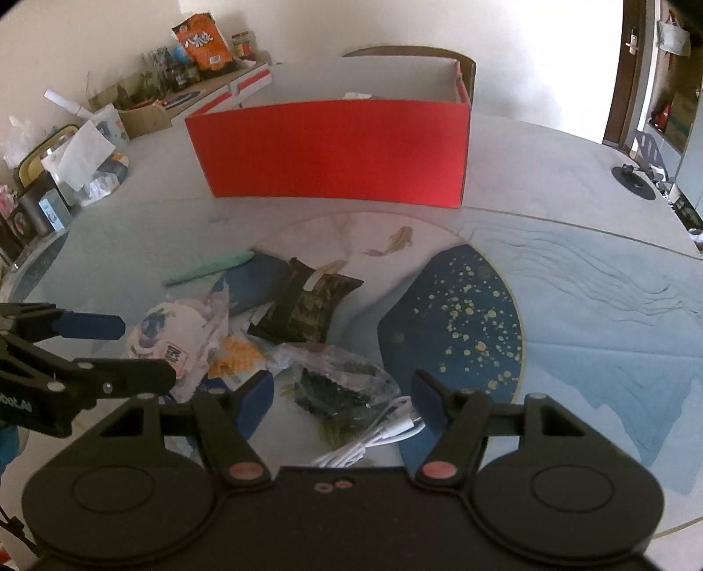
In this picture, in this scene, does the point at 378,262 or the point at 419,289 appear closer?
the point at 419,289

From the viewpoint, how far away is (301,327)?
19.7 cm

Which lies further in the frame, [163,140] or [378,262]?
[163,140]

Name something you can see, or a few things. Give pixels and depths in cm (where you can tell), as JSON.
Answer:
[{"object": "dark camouflage pouch", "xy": [307, 307], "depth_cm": 20.2}, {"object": "white cable", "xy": [373, 439]}]

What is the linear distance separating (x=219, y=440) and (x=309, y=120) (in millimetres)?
265

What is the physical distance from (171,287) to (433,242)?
23.9 centimetres

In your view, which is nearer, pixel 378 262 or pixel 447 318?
pixel 447 318

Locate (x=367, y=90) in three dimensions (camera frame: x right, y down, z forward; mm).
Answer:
(31, -298, 393)

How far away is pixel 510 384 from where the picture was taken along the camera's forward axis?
183 millimetres

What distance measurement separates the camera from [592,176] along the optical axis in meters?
0.323

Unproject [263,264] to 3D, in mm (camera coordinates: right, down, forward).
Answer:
(-70, -31, 273)

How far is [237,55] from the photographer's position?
88.9 cm

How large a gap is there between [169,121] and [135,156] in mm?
148

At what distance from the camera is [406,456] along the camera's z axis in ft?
0.542

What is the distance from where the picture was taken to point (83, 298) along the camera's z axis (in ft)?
0.926

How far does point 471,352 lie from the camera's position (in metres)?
0.201

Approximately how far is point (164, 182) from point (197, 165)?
58 millimetres

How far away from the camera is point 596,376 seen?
0.569 feet
